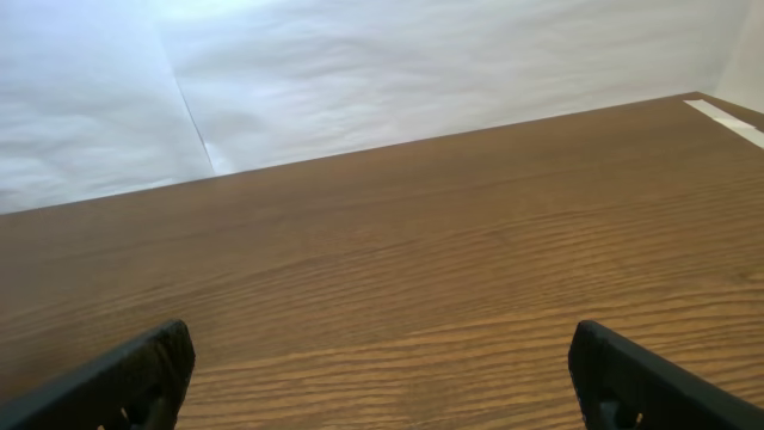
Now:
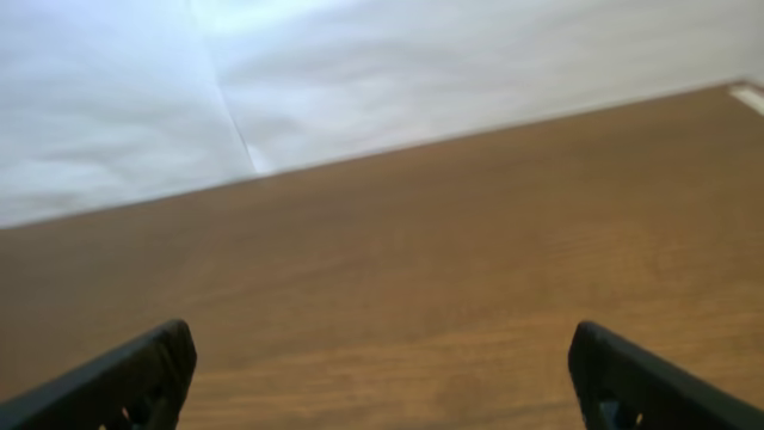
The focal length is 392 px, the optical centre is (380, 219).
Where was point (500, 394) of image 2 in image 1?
[466, 396]
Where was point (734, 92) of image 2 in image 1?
[690, 101]
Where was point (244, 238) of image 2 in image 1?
[196, 237]
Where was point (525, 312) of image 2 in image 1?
[493, 309]
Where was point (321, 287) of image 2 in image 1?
[277, 286]
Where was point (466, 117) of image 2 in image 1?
[434, 119]
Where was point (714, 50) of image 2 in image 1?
[670, 61]
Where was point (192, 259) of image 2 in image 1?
[138, 260]
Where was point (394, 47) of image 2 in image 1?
[361, 44]
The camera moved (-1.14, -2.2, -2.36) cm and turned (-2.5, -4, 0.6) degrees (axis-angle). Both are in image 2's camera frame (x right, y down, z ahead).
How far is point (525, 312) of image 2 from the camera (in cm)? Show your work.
Same point in image 1: (493, 309)
Lens distortion: small
Corrected for the turn = (493, 309) rotated by (2.5, 4, -0.6) degrees = (523, 292)
Parallax in y = 292 - 312 = -20 px
Pixels from centre = 292 - 219 = 73 px
Depth = (focal length * move down - pixels from centre * move ahead) / parallax = (392 * (-2.2) - 73 * (-2.36)) / (-20) = (-862.4 - (-172.28)) / (-20) = -690.12 / (-20) = 34.5 cm
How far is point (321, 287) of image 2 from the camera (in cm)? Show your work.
Same point in image 1: (277, 286)
Lens distortion: small
Corrected for the turn = (277, 286) rotated by (2.5, 4, -0.6) degrees = (307, 269)
Parallax in y = 269 - 287 = -18 px
Pixels from centre = 269 - 219 = 50 px
Depth = (focal length * move down - pixels from centre * move ahead) / parallax = (392 * (-2.2) - 50 * (-2.36)) / (-18) = (-862.4 - (-118)) / (-18) = -744.4 / (-18) = 41.4 cm
